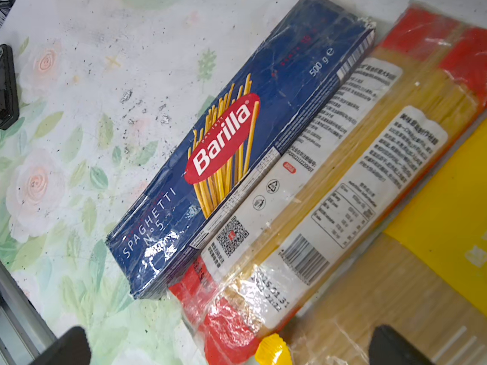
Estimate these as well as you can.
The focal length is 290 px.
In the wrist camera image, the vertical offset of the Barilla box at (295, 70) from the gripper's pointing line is 57 mm up.
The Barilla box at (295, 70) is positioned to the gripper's right.
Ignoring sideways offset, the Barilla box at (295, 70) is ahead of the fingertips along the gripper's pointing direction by 164 mm.
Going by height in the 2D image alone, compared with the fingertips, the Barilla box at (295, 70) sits higher.
